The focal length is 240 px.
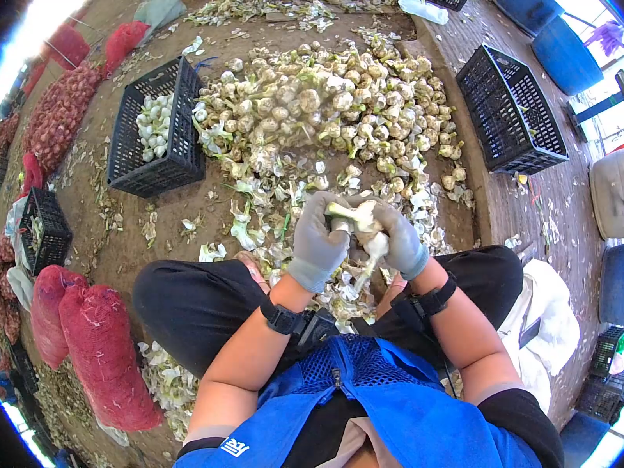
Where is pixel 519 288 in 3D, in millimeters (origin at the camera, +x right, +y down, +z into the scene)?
(369, 99, 301)

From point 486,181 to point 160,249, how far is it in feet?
3.847

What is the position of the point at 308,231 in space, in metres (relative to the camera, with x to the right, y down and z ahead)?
(-0.004, -0.003, 0.297)

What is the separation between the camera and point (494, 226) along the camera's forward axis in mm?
637

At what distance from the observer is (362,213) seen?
0.305m

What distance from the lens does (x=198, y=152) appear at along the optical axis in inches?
28.67

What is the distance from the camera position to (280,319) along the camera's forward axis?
0.980ft

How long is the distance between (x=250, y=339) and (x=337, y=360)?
131 millimetres

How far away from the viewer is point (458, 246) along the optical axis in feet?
2.436

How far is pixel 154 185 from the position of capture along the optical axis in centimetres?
69.4

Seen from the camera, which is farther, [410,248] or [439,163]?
[439,163]

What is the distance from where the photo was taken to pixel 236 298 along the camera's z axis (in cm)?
40.5

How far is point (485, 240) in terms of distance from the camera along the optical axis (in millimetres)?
660

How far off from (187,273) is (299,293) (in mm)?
183

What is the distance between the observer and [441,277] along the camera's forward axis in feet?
1.017

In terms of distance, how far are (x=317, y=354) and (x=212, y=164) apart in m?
0.701

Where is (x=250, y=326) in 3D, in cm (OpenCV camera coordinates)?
(-8.4, 12.3, 29.9)

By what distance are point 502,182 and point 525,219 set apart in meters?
0.182

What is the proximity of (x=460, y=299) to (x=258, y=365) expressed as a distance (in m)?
0.310

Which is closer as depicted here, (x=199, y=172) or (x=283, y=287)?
(x=283, y=287)
